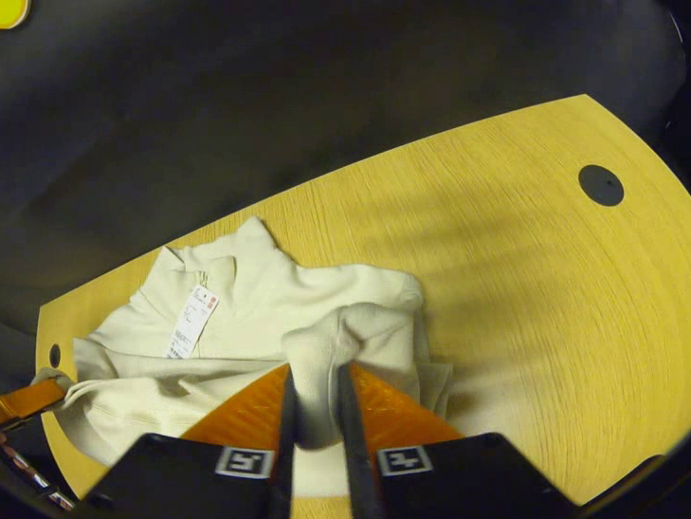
Give the depth of the tag located at <190, 321> relative to the camera.
12.6in
the depth at point <158, 194>?
12.9in
i need the depth for point <87, 268>
15.8in
what is distance of point <257, 52> to the camera
8.3in
Tell me how far into the scene point <390, 112> sits, measured from the camera.
12.2in
Estimate how far from the lens point <166, 293> is.
13.3in
does point <336, 206> sit further than 26in away from the lens
Answer yes or no.
no
From the camera, how far is point <327, 236>?
13.2in
